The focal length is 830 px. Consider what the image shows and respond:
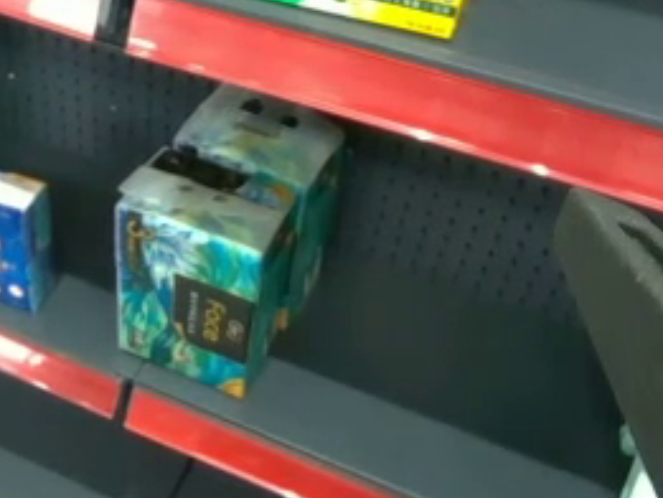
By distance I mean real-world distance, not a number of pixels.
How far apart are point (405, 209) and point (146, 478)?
1.636ft

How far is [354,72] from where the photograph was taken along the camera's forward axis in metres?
0.490

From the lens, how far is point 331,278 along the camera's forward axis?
0.916 meters

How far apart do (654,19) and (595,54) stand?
7.9 centimetres

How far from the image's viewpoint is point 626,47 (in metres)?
0.527

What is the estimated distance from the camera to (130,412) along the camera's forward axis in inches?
29.80

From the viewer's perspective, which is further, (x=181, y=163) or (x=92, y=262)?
(x=92, y=262)

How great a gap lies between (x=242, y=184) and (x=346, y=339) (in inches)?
9.24

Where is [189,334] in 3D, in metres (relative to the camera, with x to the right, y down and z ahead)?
(-0.127, 0.077, 0.732)

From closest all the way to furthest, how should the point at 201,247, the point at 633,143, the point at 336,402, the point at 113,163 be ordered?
the point at 633,143, the point at 201,247, the point at 336,402, the point at 113,163

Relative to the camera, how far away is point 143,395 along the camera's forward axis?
751mm

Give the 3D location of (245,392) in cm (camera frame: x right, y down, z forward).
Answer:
(-8.0, 13.3, 76.4)

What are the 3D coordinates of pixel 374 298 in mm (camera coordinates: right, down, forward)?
(43, 54, 907)

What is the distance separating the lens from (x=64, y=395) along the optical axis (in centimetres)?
76.1

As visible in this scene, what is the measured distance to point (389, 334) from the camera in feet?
2.870

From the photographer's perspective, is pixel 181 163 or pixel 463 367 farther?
pixel 463 367

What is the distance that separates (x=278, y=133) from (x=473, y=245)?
0.262 m

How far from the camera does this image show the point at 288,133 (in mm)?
768

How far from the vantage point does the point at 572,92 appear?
0.472 metres

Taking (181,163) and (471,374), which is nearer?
(181,163)

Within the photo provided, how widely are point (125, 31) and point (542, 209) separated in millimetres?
497

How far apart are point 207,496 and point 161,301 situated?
1.507ft

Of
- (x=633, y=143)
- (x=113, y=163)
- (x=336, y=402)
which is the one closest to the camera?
(x=633, y=143)
